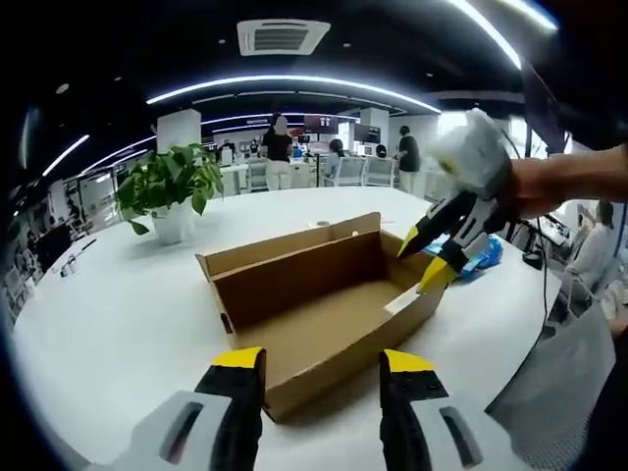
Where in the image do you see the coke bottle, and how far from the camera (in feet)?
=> I'd need a view that shows the coke bottle, and this one doesn't.
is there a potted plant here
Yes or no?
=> Yes.
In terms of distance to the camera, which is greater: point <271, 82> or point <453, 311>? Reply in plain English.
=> Point <271, 82> is the more distant one.
